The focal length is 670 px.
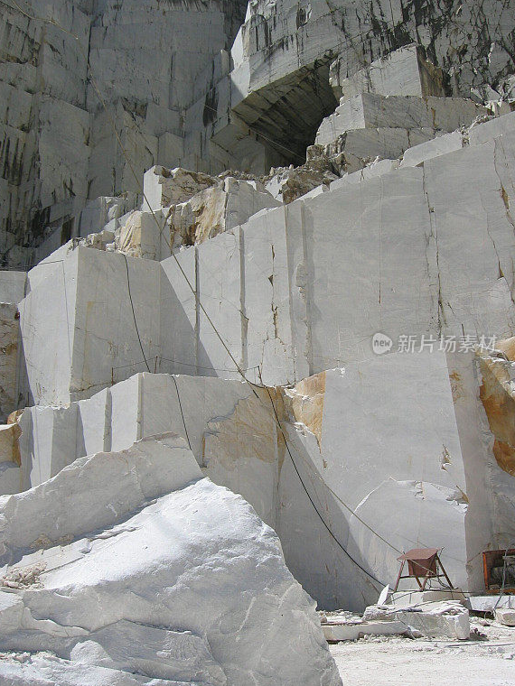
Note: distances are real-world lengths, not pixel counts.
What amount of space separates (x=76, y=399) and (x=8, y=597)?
7447mm

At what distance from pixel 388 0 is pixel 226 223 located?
43.0 ft

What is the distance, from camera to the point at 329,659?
2.51m

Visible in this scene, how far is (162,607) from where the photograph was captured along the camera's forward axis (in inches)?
97.5

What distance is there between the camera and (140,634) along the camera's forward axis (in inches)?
94.4

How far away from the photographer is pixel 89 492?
3.20m

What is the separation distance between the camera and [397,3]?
68.4 feet

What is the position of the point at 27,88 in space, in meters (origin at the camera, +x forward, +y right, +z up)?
(24.67, -8.46, 9.35)

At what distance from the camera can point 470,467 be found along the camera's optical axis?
21.8ft

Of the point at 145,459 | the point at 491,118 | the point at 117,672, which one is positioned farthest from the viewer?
the point at 491,118

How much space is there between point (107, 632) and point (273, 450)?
569cm

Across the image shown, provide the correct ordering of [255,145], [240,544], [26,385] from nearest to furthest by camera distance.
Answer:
[240,544]
[26,385]
[255,145]

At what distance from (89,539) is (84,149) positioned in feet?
78.2

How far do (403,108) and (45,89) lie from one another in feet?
48.3

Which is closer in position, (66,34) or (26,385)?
(26,385)

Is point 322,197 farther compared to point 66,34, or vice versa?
point 66,34

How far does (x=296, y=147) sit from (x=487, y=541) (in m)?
20.3

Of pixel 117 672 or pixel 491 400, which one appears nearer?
pixel 117 672

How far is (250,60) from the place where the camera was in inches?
909

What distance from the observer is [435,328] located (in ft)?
28.0

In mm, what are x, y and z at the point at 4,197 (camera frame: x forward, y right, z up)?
(23184, -8727, 5042)

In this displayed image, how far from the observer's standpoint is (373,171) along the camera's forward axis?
12.5 m

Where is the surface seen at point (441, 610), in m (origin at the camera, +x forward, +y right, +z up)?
(5.13, 1.41, -2.05)
